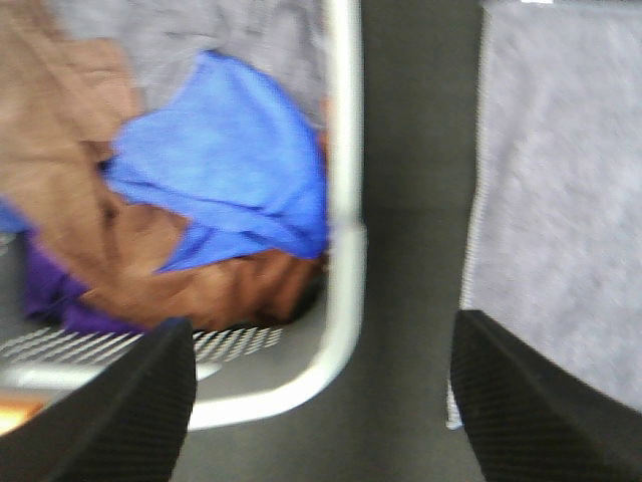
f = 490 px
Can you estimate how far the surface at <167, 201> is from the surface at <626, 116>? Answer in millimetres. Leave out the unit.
356

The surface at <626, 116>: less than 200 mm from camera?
no

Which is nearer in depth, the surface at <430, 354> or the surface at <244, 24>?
surface at <244, 24>

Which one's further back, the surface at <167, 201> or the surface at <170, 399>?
surface at <167, 201>

